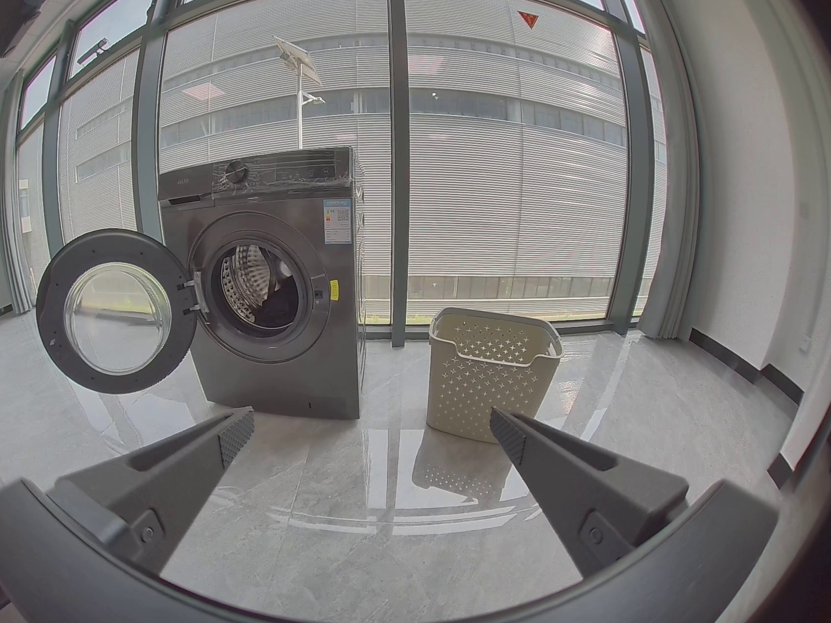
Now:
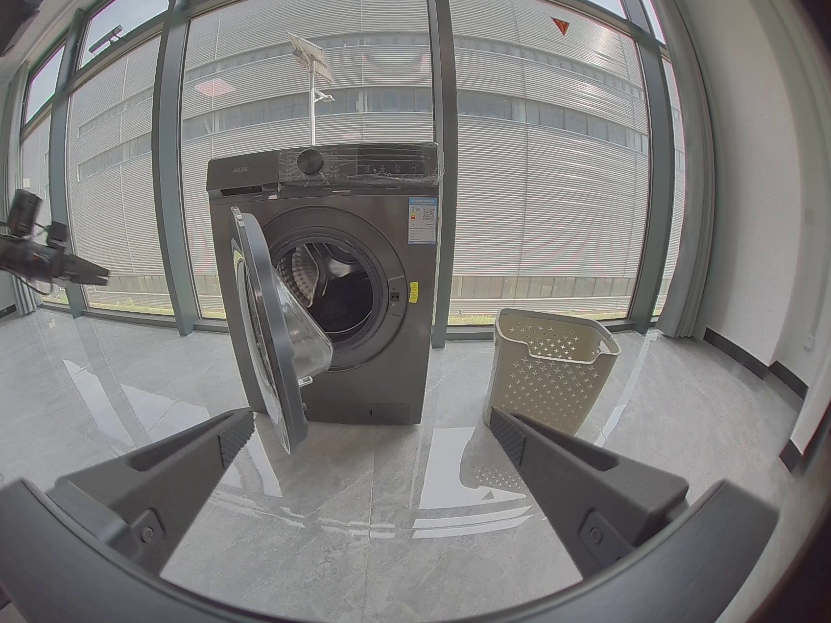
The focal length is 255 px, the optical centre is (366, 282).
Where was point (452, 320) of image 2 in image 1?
[414, 319]
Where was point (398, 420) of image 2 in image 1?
[337, 414]
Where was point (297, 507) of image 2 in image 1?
[231, 488]
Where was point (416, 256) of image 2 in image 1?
[334, 256]
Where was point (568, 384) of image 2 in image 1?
[504, 387]
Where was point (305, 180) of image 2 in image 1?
[233, 189]
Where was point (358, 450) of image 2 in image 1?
[296, 441]
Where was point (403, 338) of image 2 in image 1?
[330, 335]
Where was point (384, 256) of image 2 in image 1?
[305, 256]
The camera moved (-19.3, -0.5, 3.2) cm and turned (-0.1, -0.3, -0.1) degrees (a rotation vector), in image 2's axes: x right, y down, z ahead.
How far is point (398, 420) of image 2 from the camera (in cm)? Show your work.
Match in image 1: (337, 414)
Lens distortion: too large to triangulate
Depth by eye ≈ 75.0 cm
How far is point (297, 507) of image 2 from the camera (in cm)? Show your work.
Match in image 1: (231, 488)
Lens distortion: too large to triangulate
Depth by eye ≈ 49.3 cm
